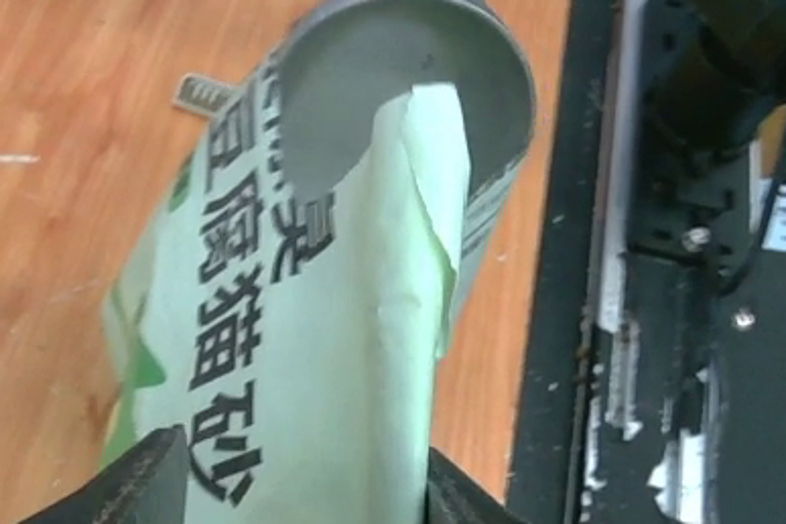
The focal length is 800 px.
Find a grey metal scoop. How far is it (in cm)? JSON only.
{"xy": [390, 33], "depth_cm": 21.2}
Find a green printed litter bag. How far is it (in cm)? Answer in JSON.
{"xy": [277, 323], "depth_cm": 18.1}
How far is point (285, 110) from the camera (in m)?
0.219
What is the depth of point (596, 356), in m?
0.422
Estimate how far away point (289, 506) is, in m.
0.158
